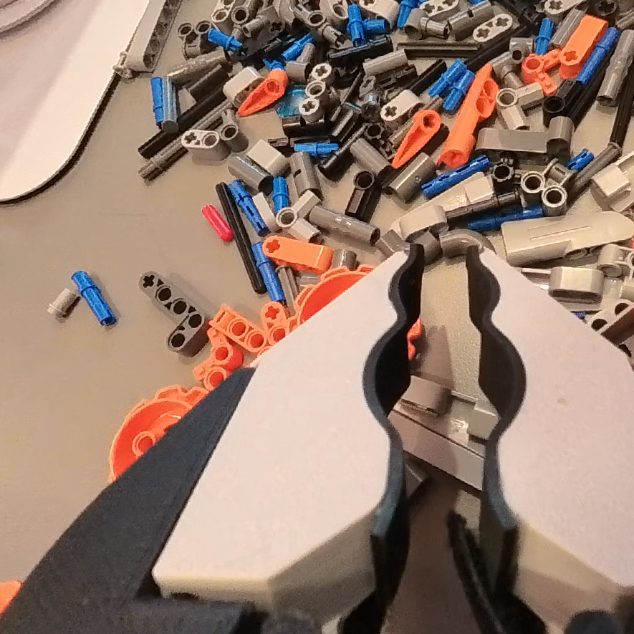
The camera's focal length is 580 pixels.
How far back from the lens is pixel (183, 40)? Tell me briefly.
Pixel (183, 40) appears at a camera distance of 24.7 centimeters.

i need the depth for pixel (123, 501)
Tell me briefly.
The distance from the camera to pixel (123, 501) is 8.0 centimeters.

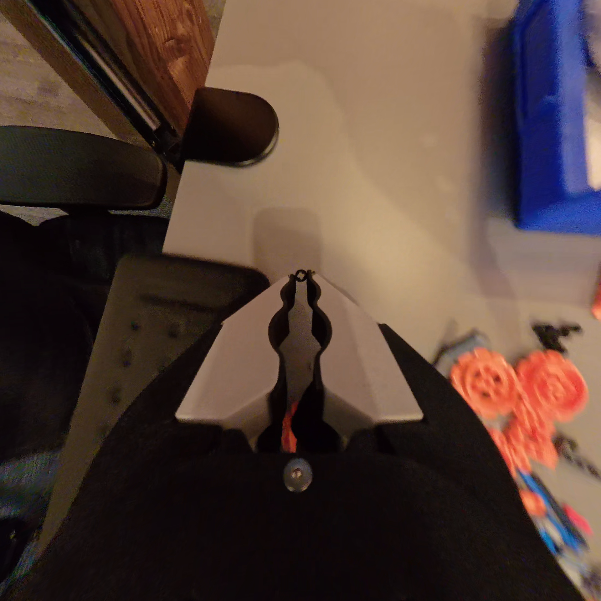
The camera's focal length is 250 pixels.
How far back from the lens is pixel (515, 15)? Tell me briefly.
Pixel (515, 15) appears at a camera distance of 20.5 centimeters.

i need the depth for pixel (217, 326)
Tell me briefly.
The distance from the camera to pixel (217, 326) is 9.3 centimeters.

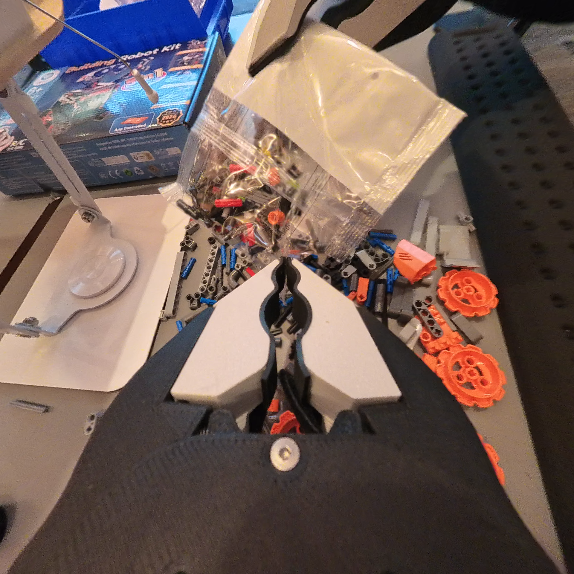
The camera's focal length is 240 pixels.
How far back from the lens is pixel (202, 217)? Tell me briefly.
Pixel (202, 217) appears at a camera distance of 15.3 centimeters.

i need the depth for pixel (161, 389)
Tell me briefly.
The distance from the camera to pixel (161, 389) is 6.6 centimeters.

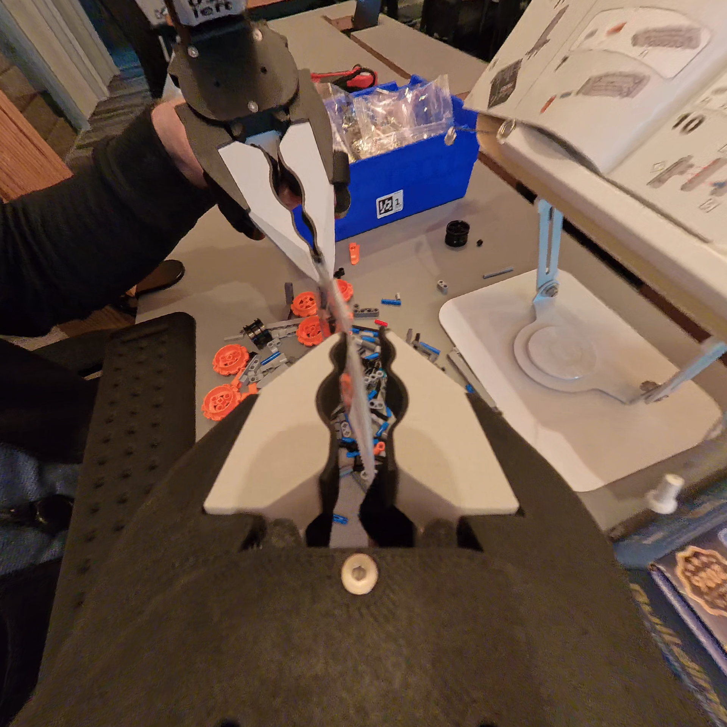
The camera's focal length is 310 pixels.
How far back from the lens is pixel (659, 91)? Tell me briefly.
Pixel (659, 91) appears at a camera distance of 14.5 centimeters.

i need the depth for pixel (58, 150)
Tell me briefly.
The distance from the camera to pixel (58, 150) is 272.9 centimeters.

